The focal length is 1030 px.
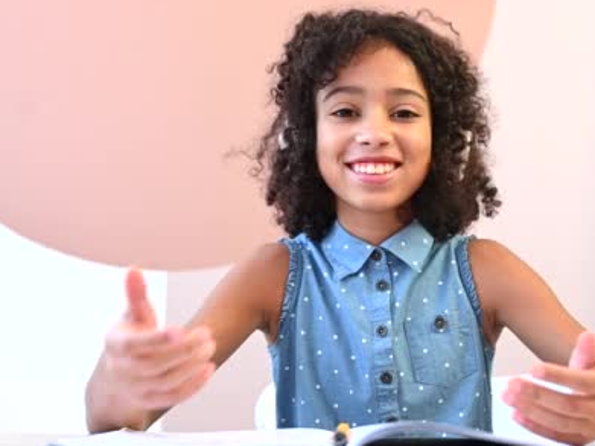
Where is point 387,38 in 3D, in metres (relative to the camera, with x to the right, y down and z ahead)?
(0.10, -0.21, 1.16)

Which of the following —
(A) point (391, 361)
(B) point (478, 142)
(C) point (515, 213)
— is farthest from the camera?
(C) point (515, 213)

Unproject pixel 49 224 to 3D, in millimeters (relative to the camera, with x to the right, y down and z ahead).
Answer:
(-502, 3, 2116)

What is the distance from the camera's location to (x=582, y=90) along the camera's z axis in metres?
2.04

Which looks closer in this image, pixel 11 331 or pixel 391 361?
pixel 391 361

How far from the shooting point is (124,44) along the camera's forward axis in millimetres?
2162

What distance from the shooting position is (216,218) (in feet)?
6.78

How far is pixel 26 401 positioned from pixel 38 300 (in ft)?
0.66

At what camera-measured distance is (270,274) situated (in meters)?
1.16

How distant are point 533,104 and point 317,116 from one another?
0.97m

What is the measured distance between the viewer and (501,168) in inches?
79.8

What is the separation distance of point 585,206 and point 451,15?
1.56 ft

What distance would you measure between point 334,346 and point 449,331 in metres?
0.13

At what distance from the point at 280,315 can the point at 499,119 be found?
3.32 ft

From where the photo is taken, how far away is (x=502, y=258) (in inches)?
46.2

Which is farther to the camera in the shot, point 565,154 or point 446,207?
point 565,154

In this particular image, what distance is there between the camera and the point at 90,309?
2.10 meters

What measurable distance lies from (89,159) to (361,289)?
43.9 inches

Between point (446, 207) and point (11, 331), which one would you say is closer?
point (446, 207)

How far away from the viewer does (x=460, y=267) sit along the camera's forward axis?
1172mm

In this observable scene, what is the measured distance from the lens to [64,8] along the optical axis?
2.18 metres

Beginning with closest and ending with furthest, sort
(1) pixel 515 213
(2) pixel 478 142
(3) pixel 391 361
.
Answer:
(3) pixel 391 361, (2) pixel 478 142, (1) pixel 515 213

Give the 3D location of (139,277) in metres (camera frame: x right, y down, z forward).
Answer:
(-0.10, 0.03, 0.63)
